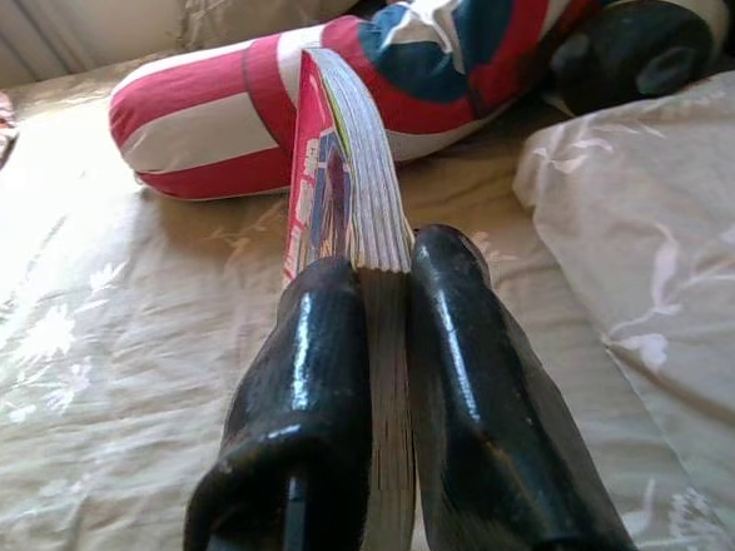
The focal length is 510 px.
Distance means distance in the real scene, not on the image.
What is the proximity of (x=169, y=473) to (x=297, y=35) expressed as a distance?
1.792 feet

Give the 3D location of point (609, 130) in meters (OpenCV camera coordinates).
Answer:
(0.268, -0.161, 0.558)

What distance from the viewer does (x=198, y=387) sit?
1.783ft

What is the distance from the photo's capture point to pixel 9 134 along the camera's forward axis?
1.047 metres

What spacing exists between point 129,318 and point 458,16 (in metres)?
0.570

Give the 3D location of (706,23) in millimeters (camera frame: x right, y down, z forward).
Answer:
(404, -301, 597)

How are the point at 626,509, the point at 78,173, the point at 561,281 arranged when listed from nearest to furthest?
the point at 626,509, the point at 561,281, the point at 78,173

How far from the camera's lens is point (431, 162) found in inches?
28.95

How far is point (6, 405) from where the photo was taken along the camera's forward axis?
57.0 centimetres

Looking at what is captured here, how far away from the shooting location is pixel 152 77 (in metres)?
0.683

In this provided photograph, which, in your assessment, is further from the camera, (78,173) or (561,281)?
(78,173)

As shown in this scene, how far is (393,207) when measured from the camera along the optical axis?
95 millimetres

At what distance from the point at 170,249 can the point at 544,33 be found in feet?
1.939

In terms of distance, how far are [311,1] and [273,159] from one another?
658mm

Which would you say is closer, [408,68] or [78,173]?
[408,68]

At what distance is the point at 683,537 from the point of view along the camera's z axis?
1.198 ft

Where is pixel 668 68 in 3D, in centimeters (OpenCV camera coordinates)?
(34.5, -23.9, 57.6)

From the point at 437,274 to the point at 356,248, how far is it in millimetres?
19

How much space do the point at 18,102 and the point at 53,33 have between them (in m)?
0.215

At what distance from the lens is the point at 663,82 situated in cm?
57.5

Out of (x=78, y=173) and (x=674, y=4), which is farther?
(x=78, y=173)

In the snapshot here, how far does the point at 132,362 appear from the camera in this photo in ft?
1.923

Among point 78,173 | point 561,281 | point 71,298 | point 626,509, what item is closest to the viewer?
point 626,509
